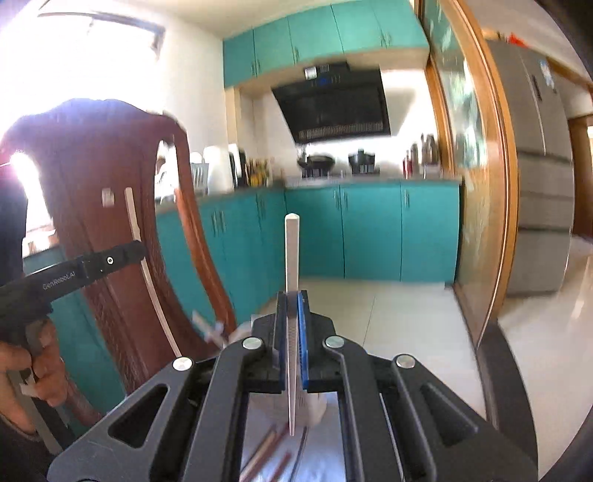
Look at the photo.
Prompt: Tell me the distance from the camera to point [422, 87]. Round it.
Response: 1.5 meters.

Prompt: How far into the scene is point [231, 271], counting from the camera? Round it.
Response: 1.2 meters.

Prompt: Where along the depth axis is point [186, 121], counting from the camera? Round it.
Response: 1.4 meters.

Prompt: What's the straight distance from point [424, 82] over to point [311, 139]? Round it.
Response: 1.3 meters.

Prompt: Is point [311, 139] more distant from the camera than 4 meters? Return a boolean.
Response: False

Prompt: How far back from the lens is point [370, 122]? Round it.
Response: 1.7 meters.

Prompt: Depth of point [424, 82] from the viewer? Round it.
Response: 1.5 meters.

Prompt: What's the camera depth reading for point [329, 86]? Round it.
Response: 1.5 meters.

